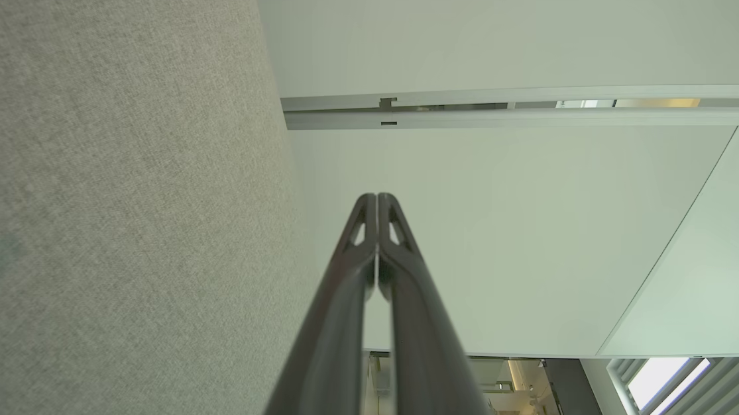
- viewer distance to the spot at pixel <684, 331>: 1030 mm
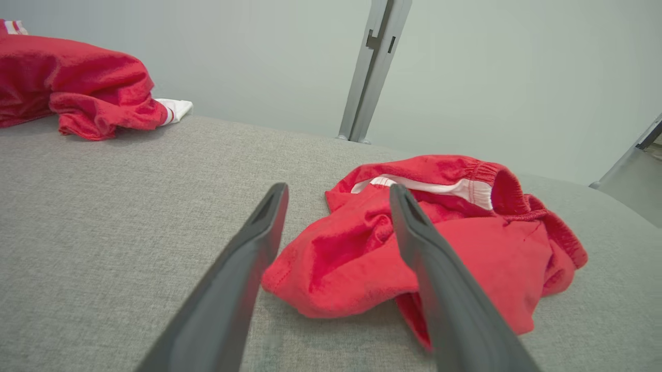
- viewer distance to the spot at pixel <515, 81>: 638 mm
